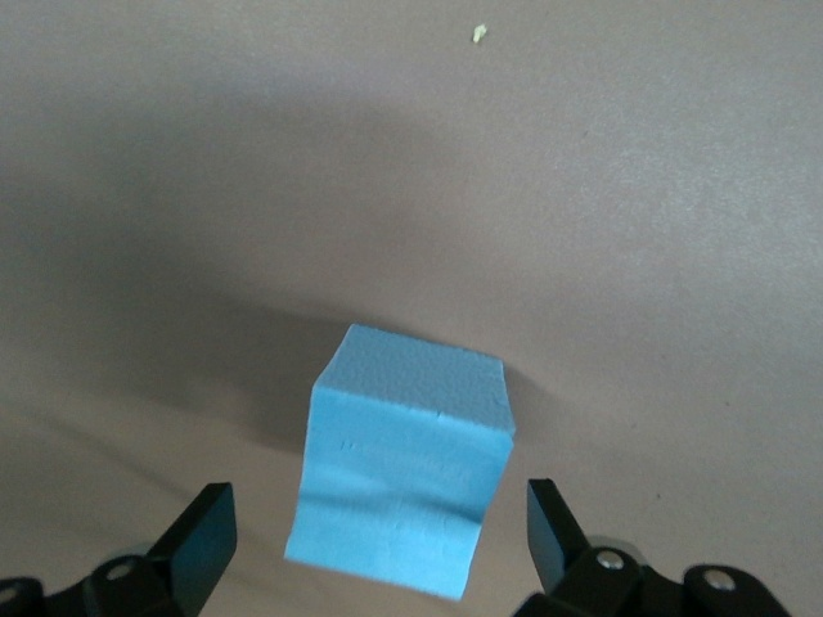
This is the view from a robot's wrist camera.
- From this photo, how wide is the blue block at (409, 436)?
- approx. 5.4 centimeters
